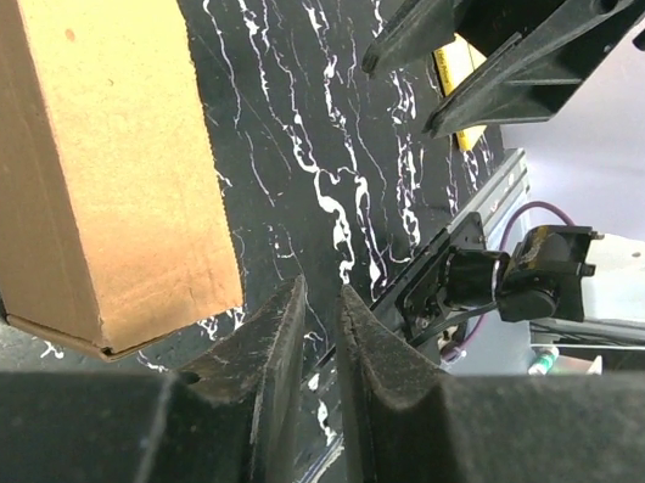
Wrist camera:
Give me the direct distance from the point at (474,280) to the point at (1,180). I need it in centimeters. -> approximately 43 centimeters
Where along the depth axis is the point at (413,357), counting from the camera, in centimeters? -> approximately 9 centimeters
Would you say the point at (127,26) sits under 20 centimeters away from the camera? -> yes
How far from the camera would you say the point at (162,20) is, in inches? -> approximately 6 inches
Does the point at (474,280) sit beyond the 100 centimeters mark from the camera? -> no
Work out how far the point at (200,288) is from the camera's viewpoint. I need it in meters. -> approximately 0.17 meters
